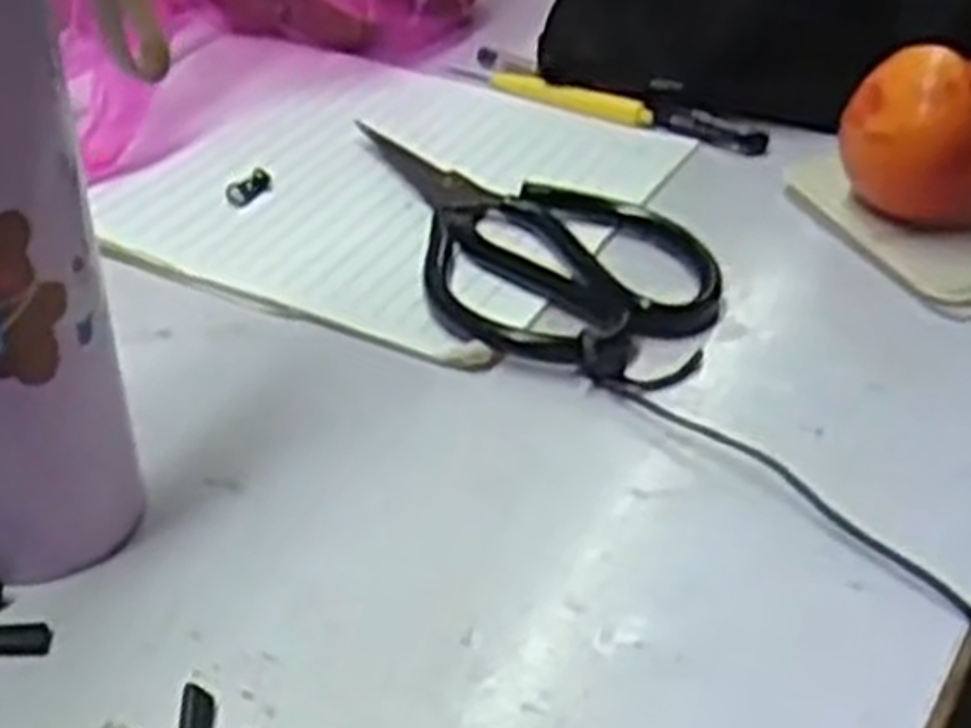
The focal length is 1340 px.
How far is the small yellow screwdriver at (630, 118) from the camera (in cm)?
57.8
